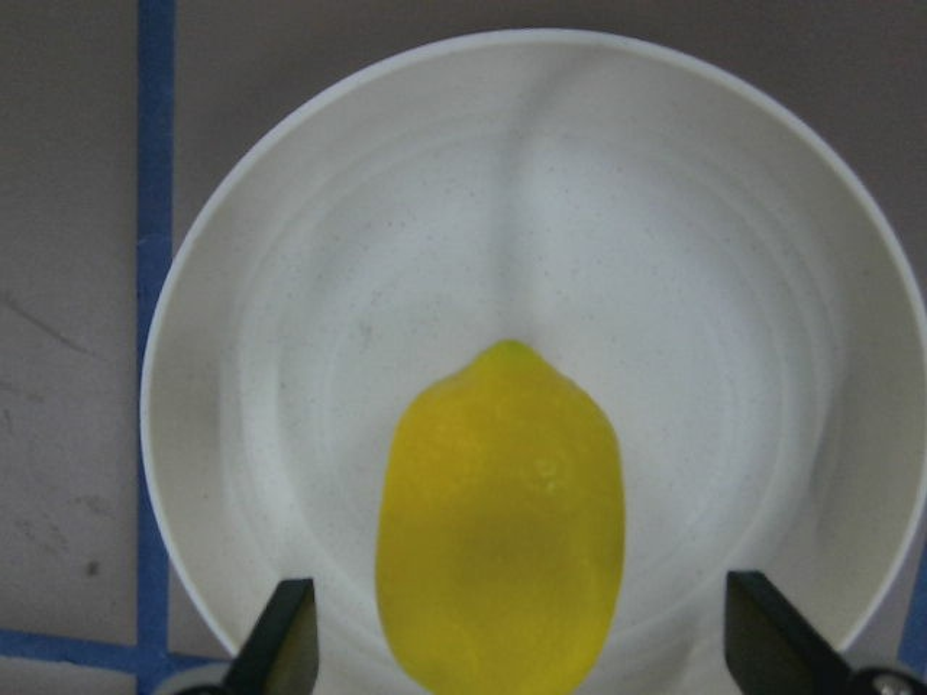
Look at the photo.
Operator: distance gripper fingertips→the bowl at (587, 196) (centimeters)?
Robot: The gap is 10.1cm.
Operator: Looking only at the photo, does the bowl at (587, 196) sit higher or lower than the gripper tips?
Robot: The bowl at (587, 196) is higher in the photo.
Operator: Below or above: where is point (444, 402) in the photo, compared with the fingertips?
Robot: In the photo, point (444, 402) is above the fingertips.
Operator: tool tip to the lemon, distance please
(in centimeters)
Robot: Close to 3.1cm.
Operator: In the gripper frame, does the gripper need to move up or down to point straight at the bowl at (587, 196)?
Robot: It's up in the gripper's frame.
